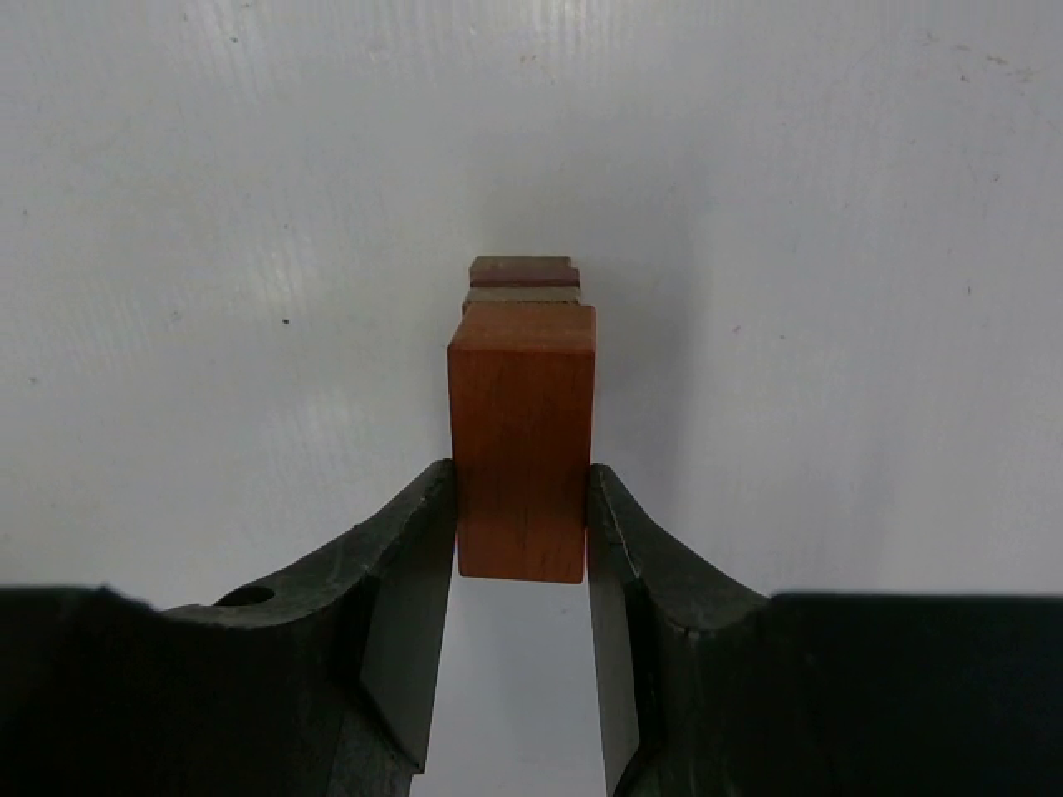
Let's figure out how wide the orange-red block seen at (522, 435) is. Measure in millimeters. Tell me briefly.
The estimated width of the orange-red block seen at (522, 435) is 30 millimeters.
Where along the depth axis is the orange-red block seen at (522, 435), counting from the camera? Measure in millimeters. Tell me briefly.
From the lens, the orange-red block seen at (522, 435) is about 143 millimeters away.
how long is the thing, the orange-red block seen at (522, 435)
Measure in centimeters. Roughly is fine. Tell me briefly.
Along its longest axis, the orange-red block seen at (522, 435) measures 7 centimeters.
